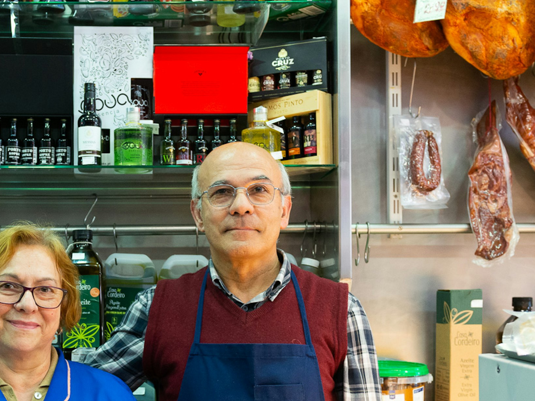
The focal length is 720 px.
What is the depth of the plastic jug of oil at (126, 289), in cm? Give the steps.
Endpoints: (110, 254), (108, 339)
Physical size ~ 28.0 cm
Apparent size = sqrt((110 - 108)**2 + (339 - 254)**2) = 85 px
Depth = focal length * physical size / apparent size = 720 * 28.0 / 85 = 237.2 cm
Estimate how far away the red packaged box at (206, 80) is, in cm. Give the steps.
Endpoints: (153, 80), (247, 80)
Physical size ~ 30.8 cm
Apparent size = 247 - 153 = 94 px
Depth = focal length * physical size / apparent size = 720 * 30.8 / 94 = 235.9 cm
